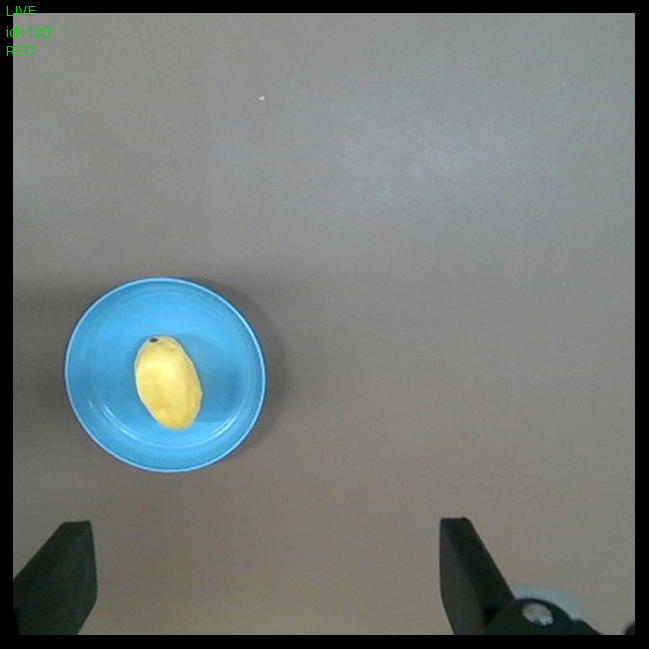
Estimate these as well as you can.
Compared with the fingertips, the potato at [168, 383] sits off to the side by 0.110m to the left.
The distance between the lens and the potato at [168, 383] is 0.527m.
